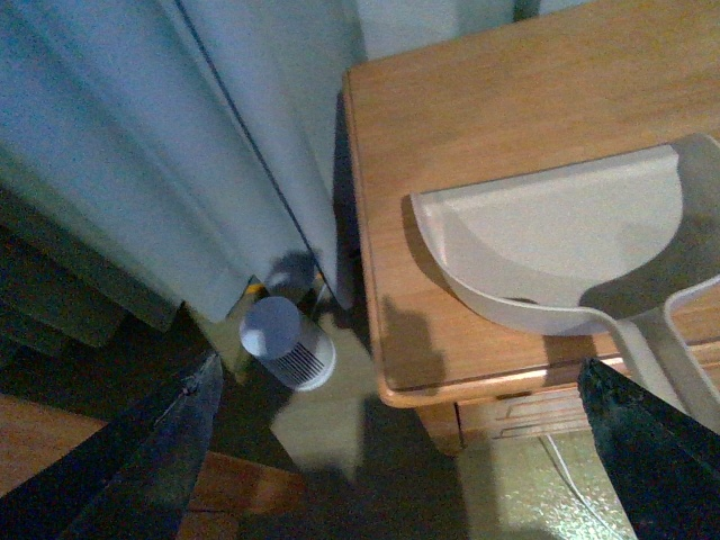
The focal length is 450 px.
Q1. Estimate the distance between the camera and the surface at (91, 132). Measure in centimetres.
A1. 56.2

Q2. How far into the scene is the small white ribbed cylinder, counting from the camera? Measure in centimetres.
A2. 74.1

Q3. How much distance separates the camera from the surface at (515, 169)? Measure in centimetres.
A3. 40.9

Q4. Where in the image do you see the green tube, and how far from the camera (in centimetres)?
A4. No green tube in view.

